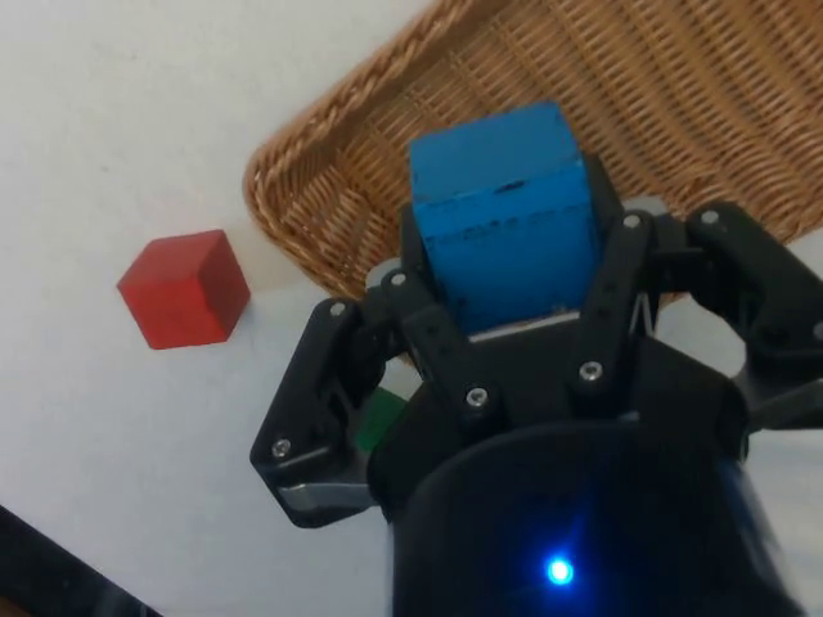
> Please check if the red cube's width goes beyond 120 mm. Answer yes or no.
no
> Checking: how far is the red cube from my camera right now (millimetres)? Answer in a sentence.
From where the picture was taken, the red cube is about 437 mm away.
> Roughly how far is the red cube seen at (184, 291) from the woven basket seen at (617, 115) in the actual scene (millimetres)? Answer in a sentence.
The actual distance between the red cube and the woven basket is close to 249 mm.
